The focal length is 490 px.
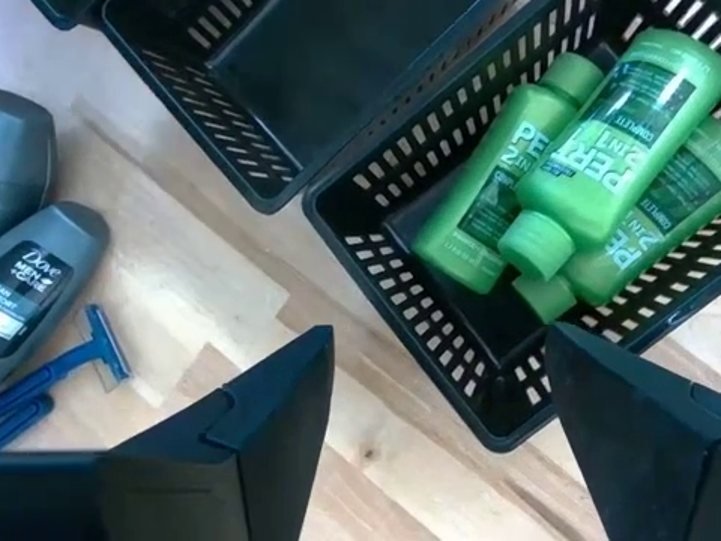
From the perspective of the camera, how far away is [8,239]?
23.0 cm

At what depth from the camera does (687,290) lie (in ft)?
0.484

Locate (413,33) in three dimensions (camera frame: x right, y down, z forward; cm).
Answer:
(2.4, -10.7, 22.0)

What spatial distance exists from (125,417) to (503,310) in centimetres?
19.2

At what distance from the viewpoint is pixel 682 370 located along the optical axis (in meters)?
0.190

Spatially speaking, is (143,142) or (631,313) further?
(143,142)

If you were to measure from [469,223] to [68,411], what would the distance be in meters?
0.223

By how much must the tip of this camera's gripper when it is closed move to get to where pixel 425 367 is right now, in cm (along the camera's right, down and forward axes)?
(0.1, 1.4, 5.4)

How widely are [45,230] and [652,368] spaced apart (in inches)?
9.74

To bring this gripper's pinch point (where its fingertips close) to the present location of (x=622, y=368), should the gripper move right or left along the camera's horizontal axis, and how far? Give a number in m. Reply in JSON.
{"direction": "right", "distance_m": 0.023}

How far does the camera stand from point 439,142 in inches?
7.62

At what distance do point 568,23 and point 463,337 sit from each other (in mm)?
128

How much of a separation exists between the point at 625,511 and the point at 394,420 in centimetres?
15.1

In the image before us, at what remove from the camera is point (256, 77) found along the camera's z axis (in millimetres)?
240

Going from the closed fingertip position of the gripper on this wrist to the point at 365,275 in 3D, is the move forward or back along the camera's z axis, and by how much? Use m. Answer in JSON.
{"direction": "forward", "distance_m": 0.060}

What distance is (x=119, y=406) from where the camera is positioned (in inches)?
9.99

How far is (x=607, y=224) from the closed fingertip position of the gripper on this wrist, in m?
0.080

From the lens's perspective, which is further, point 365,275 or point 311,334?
point 365,275

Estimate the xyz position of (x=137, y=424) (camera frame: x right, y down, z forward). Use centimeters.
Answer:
(-10.9, 7.6, 25.1)

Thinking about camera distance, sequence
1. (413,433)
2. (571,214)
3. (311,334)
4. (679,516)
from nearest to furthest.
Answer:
(679,516)
(311,334)
(571,214)
(413,433)

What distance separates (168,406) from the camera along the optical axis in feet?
0.811

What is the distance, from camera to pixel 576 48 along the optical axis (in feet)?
0.632

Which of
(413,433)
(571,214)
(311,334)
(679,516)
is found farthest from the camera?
(413,433)

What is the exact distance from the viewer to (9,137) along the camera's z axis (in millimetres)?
228

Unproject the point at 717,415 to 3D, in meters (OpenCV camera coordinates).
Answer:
(0.048, 0.020, 0.061)
